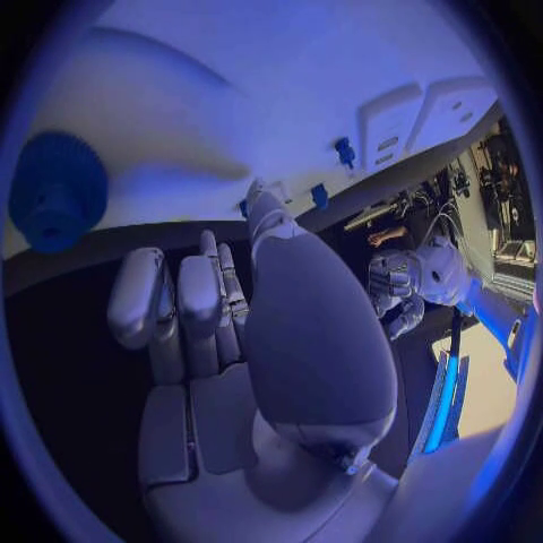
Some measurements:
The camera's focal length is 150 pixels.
**Question:** ok so the spot at <275, 175> and the spot at <235, 169>, which one is further away from the camera in this shot
**Answer:** The spot at <275, 175> is further.

**Question:** Depth order question: does the spot at <198, 191> come after the spot at <332, 119> going away from the camera?
**Answer:** yes

**Question:** Need depth of the spot at <268, 119> from the camera. No need to be exact.
**Answer:** Close to 7 centimetres.

**Question:** What's the camera depth reading for the spot at <141, 209>? No need to be exact.
**Answer:** Maybe 9 centimetres.

